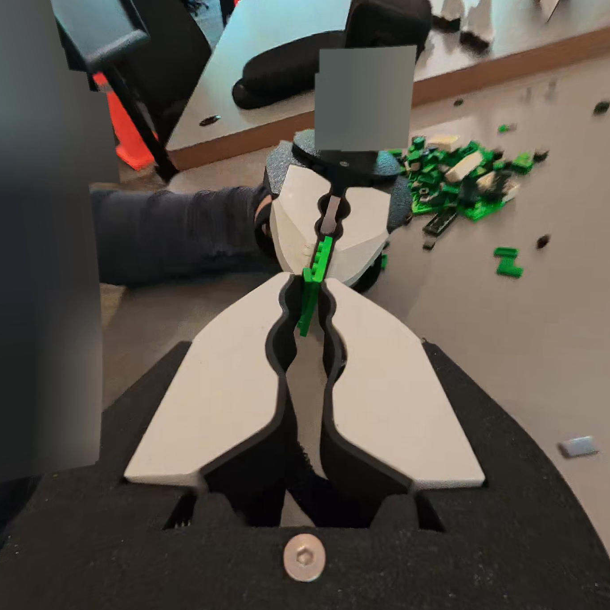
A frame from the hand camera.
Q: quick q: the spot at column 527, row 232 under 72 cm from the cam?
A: yes
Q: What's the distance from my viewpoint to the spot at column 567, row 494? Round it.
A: 6 cm
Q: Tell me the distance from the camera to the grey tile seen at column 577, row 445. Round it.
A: 18 cm
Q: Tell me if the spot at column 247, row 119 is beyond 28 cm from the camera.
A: yes
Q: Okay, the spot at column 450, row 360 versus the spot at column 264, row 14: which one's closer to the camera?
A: the spot at column 450, row 360
